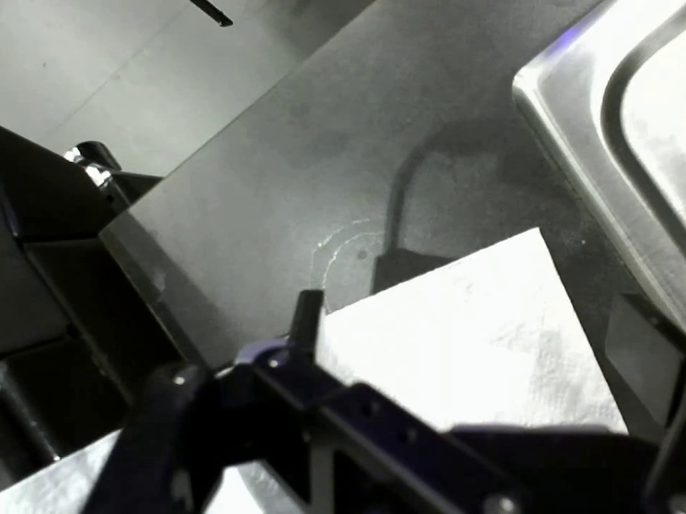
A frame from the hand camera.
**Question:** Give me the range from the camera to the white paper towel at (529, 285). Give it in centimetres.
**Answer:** 21 cm

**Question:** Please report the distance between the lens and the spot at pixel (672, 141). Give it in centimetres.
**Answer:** 19 cm

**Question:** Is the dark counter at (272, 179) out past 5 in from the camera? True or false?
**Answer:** true

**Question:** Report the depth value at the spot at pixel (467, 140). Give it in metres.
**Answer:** 0.21 m

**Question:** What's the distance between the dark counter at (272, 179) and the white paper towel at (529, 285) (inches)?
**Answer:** 5 in

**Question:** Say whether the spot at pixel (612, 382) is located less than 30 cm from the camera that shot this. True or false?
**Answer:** true

